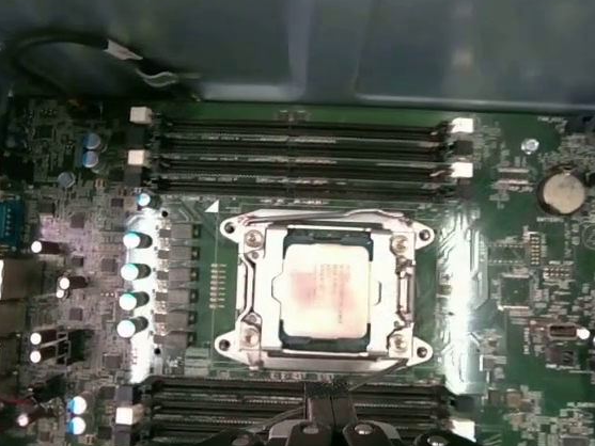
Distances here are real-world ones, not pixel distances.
Length of the straight line joining pixel (264, 90) and pixel (487, 61)?
3.8 inches.
What's the range from the camera to pixel (248, 67)?
7.1 inches.
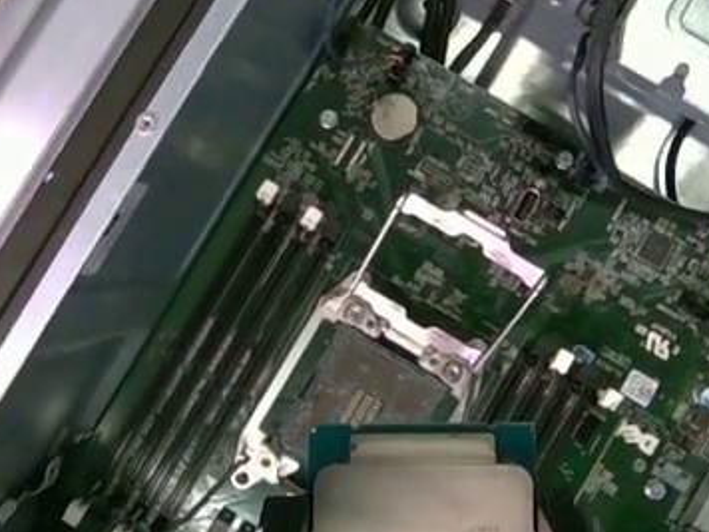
Length of the straight line joining pixel (606, 48) and pixel (351, 289)?
5.2 inches.
What's the range from the camera to pixel (297, 86)?
12.9 inches.
